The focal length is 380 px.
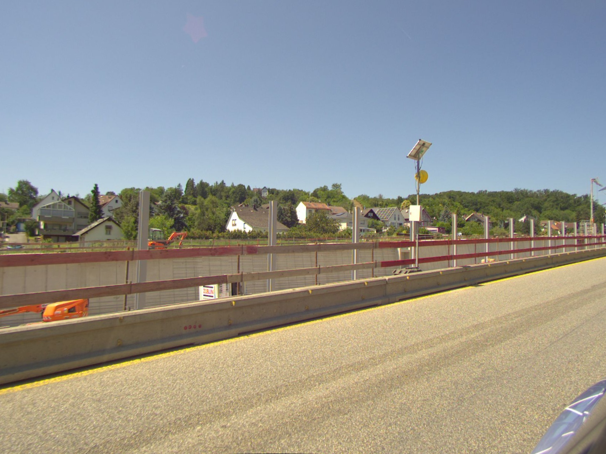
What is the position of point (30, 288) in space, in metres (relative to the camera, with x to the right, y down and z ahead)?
(-19.60, 4.24, 25.75)

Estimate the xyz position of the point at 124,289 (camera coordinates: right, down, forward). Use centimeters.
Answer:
(-1481, 501, 3012)

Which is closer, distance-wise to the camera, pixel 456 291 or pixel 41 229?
pixel 456 291

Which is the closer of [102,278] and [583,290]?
[583,290]

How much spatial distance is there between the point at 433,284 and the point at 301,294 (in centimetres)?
2664

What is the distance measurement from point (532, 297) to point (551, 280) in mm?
3697

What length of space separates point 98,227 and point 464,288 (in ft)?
193

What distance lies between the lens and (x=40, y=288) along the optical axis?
26.1 m

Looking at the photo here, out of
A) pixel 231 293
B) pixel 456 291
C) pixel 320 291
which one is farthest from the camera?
pixel 320 291

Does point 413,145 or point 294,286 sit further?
point 294,286

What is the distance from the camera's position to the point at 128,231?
56620 mm

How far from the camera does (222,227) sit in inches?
3023

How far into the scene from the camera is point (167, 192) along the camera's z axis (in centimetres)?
7602

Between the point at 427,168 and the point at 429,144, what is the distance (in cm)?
61

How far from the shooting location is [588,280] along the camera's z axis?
11.7m

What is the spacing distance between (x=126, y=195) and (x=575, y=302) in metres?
81.8

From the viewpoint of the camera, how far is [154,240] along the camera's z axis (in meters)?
32.1

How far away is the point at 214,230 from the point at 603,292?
56927 mm

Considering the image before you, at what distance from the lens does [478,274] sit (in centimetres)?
1096

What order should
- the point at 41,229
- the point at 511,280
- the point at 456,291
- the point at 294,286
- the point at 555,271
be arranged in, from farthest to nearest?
1. the point at 41,229
2. the point at 294,286
3. the point at 555,271
4. the point at 511,280
5. the point at 456,291

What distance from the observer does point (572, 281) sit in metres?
11.3

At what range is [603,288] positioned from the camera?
10.0 metres

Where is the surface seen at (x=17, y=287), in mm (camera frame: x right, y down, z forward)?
(-20194, 4132, 25216)
